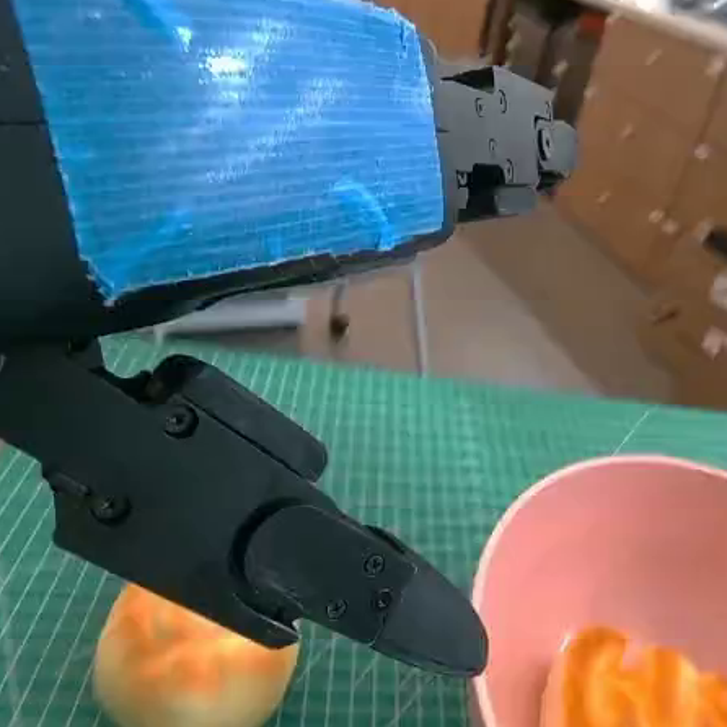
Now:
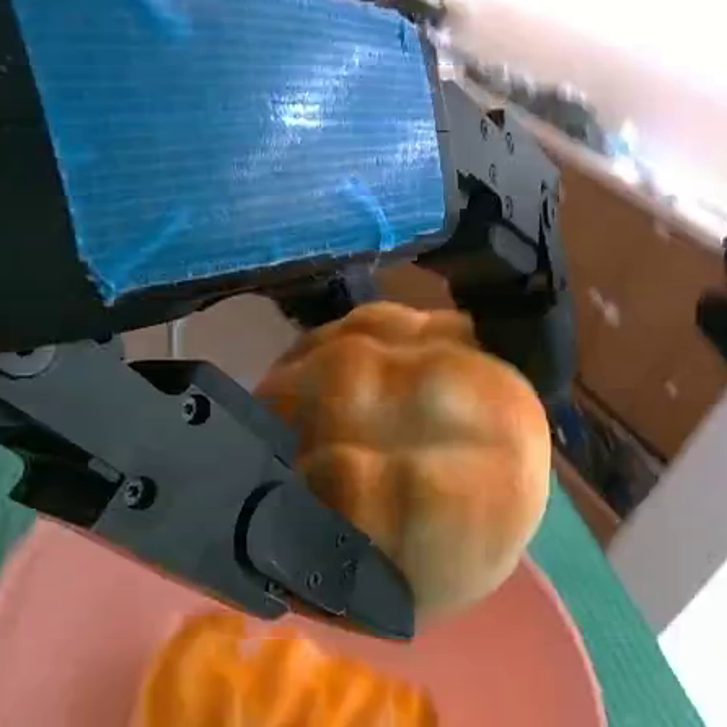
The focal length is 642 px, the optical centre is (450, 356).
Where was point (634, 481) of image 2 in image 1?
out of view
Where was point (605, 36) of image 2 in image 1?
out of view
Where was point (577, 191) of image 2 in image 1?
out of view
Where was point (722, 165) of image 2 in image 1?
out of view
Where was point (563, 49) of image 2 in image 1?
out of view
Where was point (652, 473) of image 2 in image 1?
out of view
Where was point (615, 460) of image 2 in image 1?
out of view
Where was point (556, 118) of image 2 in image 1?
out of view
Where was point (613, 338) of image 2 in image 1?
out of view
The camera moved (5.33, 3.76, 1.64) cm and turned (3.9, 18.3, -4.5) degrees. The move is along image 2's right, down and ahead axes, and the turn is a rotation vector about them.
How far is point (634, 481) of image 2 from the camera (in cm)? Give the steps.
Match in image 1: out of view, so can't triangulate
Estimated depth ≈ 175.0 cm
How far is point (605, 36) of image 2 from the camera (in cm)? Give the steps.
Match in image 1: out of view, so can't triangulate
Estimated depth ≈ 211.7 cm
